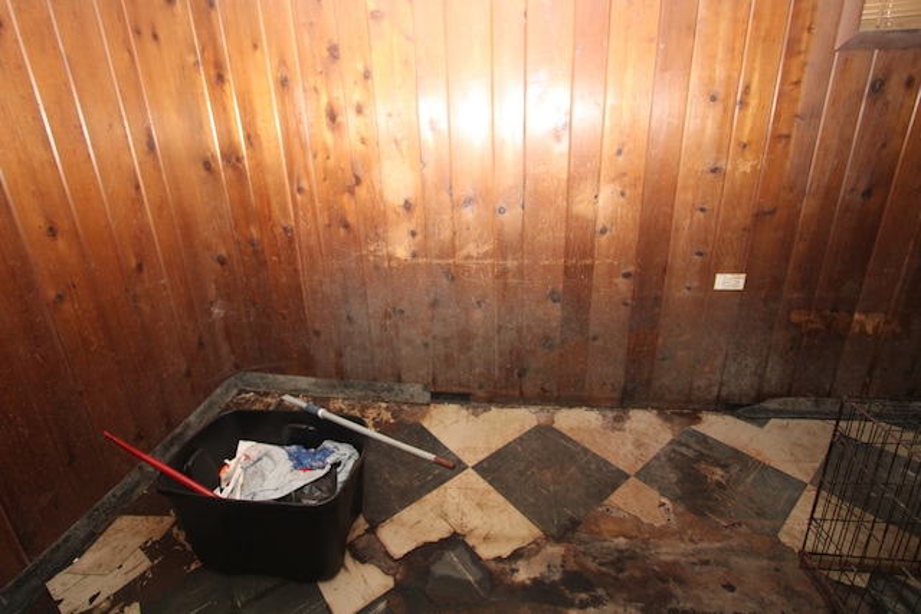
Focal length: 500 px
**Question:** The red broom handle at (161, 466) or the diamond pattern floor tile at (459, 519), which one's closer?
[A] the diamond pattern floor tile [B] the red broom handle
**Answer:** B

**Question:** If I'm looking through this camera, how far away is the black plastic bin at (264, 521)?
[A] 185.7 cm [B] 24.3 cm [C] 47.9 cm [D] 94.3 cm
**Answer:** D

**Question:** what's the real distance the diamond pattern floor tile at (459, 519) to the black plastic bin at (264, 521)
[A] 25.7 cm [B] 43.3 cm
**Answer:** B

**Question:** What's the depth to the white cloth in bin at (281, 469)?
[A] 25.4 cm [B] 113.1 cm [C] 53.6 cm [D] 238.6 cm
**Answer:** B

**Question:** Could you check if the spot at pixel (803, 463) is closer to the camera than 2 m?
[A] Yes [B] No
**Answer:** A

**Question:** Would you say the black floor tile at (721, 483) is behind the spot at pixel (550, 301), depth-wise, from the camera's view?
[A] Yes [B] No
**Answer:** B

